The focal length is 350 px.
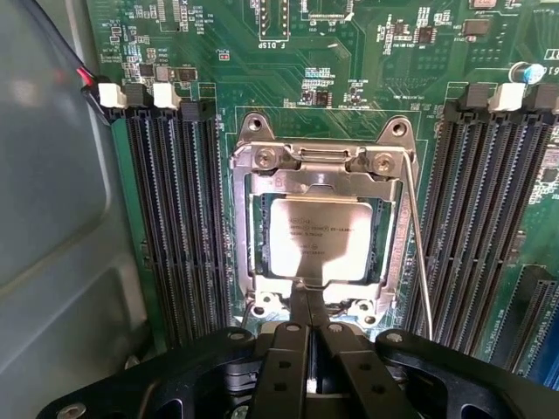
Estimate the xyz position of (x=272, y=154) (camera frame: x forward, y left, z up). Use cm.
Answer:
(13.7, 0.2, 2.4)

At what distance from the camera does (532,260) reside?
0.151 metres

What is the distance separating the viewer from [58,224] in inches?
4.93

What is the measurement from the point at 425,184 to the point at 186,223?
106mm

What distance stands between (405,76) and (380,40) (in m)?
0.016

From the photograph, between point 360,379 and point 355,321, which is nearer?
point 360,379

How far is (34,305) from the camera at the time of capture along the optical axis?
0.116m

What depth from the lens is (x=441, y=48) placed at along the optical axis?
121 mm

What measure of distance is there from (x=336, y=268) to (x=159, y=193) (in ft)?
0.287

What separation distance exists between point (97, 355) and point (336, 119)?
0.487ft

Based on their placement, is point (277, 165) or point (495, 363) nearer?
point (277, 165)

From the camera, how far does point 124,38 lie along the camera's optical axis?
13.2cm

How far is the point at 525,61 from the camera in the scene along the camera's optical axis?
11.9cm

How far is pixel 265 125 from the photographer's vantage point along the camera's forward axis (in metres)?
0.138

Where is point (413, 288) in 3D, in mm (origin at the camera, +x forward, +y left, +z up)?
(160, -63, -35)

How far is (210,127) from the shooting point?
139 mm

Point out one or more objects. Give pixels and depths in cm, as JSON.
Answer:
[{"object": "cpu", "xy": [320, 237], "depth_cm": 14.9}]

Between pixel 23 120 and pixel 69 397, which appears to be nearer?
pixel 69 397
